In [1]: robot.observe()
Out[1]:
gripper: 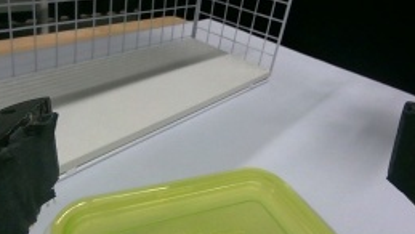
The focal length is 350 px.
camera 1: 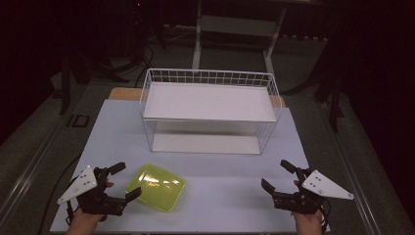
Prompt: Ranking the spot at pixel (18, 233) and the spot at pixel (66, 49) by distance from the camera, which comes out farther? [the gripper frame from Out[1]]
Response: the spot at pixel (66, 49)

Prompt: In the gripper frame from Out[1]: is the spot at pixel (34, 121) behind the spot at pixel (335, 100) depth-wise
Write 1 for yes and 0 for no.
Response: 0

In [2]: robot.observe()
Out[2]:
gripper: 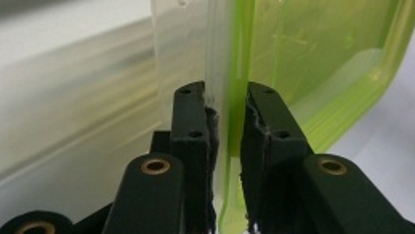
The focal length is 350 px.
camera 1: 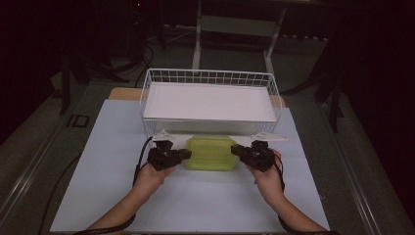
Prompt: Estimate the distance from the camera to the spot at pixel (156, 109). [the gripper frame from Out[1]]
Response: around 36.5 centimetres

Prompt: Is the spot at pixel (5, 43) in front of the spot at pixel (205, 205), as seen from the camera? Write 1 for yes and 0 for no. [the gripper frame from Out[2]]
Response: 0

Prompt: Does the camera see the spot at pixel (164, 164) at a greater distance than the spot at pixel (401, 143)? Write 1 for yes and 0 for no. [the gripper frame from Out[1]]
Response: 1

